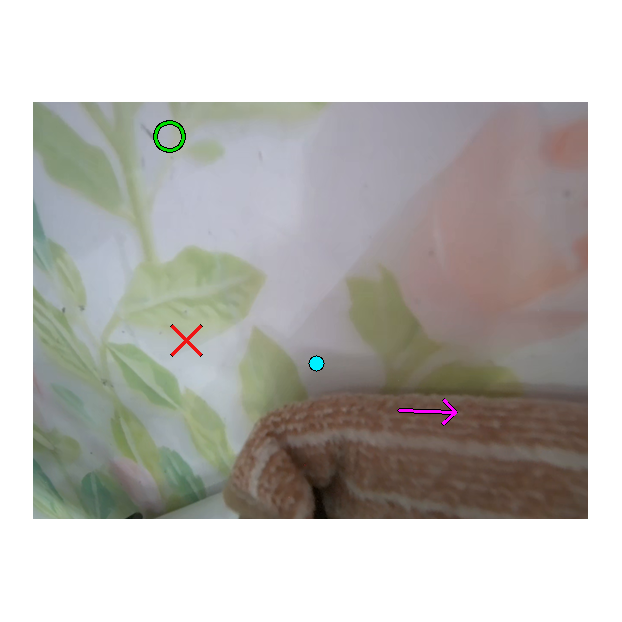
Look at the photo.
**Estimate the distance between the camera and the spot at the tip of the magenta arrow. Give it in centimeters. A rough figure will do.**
8 cm

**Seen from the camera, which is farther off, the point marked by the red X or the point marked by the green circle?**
the point marked by the red X

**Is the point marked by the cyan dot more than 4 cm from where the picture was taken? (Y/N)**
Y

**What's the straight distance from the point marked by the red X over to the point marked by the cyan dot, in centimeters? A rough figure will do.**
5 cm

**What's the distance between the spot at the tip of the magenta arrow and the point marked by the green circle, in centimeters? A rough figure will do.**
10 cm

